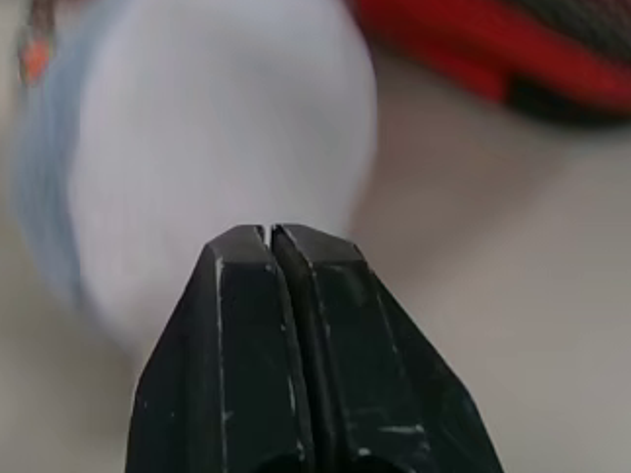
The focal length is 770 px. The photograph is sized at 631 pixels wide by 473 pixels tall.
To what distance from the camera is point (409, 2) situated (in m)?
0.16

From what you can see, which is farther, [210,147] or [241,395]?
[210,147]

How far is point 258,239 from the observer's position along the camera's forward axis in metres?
0.10

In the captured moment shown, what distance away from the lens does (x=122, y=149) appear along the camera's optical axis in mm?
118

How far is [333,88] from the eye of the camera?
13.5 cm

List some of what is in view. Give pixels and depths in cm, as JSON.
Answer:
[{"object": "small white wad", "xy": [206, 124], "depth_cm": 12.3}]

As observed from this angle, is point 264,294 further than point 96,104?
No

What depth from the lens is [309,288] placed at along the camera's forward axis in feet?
0.25

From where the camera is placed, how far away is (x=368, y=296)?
76 millimetres

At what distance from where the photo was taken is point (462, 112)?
0.20m

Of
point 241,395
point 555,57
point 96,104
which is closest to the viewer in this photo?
point 241,395

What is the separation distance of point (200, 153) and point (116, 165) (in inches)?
0.53

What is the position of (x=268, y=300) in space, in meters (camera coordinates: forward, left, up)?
(0.074, 0.005, -0.006)

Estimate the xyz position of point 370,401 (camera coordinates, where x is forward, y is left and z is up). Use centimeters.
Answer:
(6.6, -0.4, -1.3)

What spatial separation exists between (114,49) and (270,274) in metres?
0.06

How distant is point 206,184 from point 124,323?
25mm

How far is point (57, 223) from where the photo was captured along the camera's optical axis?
0.12 metres

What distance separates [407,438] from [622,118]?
0.15m
